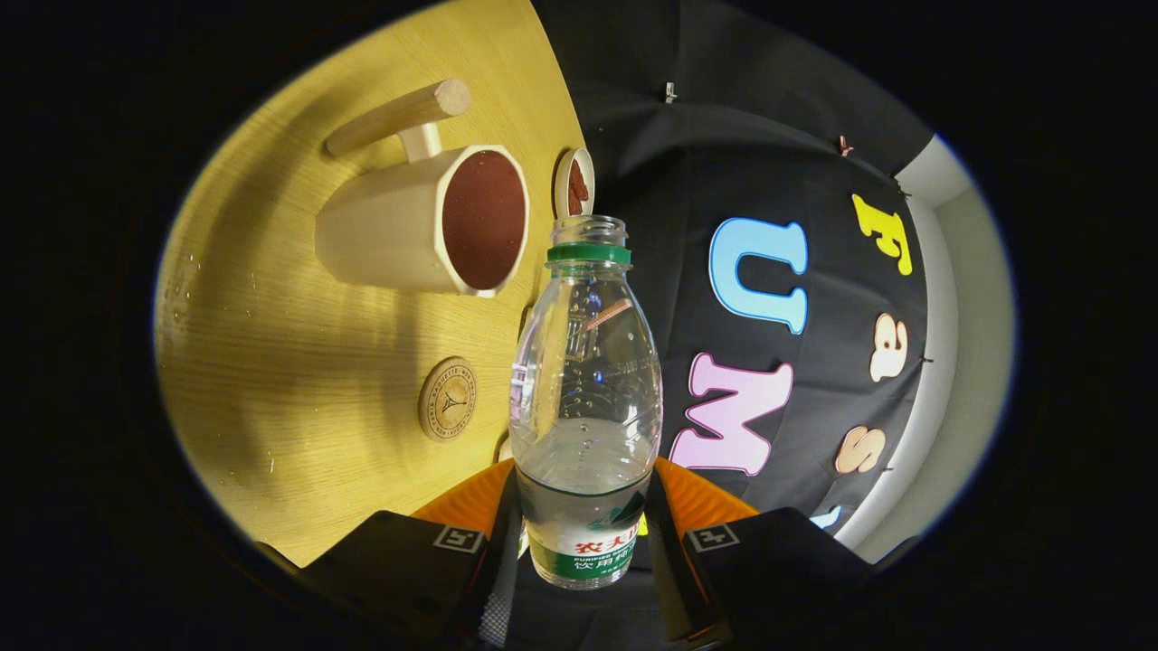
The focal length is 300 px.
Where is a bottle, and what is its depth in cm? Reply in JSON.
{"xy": [584, 378], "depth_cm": 9.3}
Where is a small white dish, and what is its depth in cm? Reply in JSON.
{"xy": [576, 155], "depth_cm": 45.8}
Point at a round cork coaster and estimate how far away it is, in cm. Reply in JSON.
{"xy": [448, 396], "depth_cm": 26.1}
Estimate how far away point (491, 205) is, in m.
0.116
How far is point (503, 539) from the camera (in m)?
0.070
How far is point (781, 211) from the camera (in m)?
0.624
